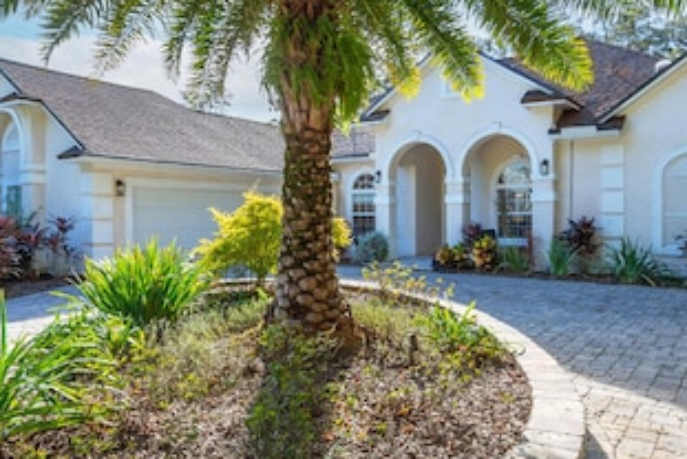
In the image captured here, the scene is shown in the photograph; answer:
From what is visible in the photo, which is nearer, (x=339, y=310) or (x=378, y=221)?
(x=339, y=310)

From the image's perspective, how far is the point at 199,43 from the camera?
28.1ft

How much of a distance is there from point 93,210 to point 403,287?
10746 millimetres

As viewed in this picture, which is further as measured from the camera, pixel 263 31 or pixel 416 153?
pixel 416 153

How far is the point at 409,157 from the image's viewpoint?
764 inches

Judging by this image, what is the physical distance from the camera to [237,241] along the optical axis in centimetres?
952

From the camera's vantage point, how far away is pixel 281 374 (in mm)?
4106

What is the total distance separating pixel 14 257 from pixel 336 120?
32.4 ft

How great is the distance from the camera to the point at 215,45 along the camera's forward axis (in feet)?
28.2

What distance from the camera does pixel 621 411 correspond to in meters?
5.46

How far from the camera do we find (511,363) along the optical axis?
5.49 m

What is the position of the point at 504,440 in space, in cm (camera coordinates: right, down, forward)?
(111, 144, 392)

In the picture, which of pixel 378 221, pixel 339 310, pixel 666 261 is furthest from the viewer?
pixel 378 221

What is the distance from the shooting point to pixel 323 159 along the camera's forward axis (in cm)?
608

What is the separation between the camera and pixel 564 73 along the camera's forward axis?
8369mm

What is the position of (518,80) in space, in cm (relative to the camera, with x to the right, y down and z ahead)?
(499, -428, 1598)

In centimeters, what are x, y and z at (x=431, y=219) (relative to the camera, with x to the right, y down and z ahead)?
(329, -40, 2090)

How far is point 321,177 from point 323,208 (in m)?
0.33

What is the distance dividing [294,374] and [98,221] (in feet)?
44.2

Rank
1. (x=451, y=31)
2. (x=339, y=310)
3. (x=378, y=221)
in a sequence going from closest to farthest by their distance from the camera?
1. (x=339, y=310)
2. (x=451, y=31)
3. (x=378, y=221)

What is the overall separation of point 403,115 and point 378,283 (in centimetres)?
1012

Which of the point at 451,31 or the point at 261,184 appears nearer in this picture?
the point at 451,31

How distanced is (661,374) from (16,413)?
6.48m
